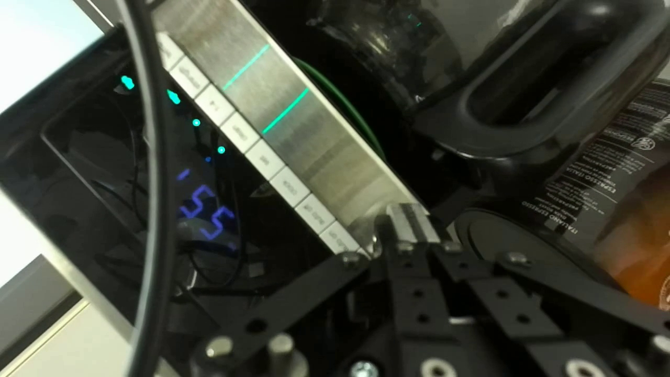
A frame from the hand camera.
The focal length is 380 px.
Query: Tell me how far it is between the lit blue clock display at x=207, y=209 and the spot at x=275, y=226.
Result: roughly 3.0 cm
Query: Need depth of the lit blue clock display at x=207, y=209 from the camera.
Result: roughly 16.7 cm
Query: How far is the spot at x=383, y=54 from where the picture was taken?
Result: roughly 21.6 cm
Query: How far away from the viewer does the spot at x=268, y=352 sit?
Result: roughly 8.7 cm
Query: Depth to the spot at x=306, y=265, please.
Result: roughly 17.1 cm
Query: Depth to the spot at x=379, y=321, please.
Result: roughly 12.7 cm
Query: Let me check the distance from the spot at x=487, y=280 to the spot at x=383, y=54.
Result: roughly 15.1 cm
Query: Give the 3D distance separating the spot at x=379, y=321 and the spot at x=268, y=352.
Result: roughly 5.1 cm
